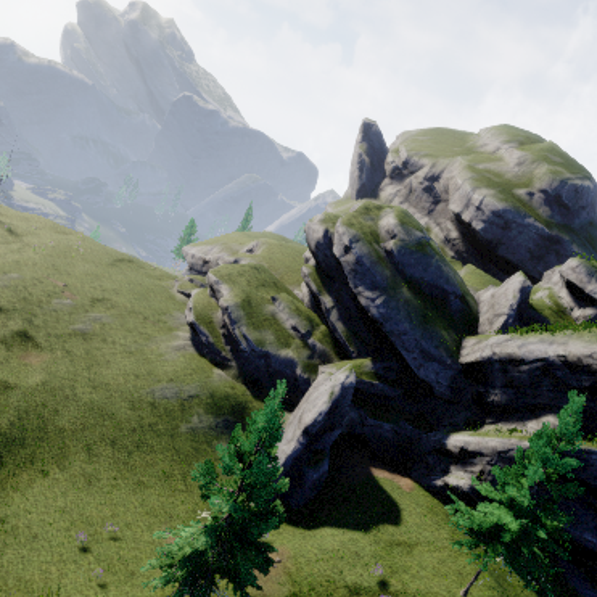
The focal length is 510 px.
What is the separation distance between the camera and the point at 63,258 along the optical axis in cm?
4857

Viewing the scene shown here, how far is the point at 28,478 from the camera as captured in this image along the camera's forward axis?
2567 centimetres

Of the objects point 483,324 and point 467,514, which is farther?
point 483,324

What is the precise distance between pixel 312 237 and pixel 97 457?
2347 centimetres

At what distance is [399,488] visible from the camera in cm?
3092

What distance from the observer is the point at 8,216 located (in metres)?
55.8

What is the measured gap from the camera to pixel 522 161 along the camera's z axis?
204 ft

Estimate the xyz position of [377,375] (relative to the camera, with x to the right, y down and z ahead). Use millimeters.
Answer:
(5456, 5490, 35812)

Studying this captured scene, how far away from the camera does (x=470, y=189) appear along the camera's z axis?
58203 millimetres

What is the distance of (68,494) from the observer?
2560cm

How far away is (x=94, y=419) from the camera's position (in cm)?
3090

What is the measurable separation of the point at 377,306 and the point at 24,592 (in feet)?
82.5

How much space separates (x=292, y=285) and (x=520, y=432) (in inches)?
997

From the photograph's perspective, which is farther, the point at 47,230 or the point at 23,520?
the point at 47,230

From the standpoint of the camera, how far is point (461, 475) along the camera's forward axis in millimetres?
29905

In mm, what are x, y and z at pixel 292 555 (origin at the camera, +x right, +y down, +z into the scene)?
(-333, 13027, 25162)

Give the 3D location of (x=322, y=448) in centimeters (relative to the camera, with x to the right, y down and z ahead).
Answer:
(146, 927, 3115)

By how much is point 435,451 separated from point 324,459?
24.8ft

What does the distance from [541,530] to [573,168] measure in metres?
52.2

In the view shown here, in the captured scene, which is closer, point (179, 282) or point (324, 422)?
point (324, 422)

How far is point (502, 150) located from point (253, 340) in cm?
4522

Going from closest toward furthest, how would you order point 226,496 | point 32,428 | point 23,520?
1. point 226,496
2. point 23,520
3. point 32,428

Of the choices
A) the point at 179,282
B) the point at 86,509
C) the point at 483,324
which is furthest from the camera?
the point at 179,282
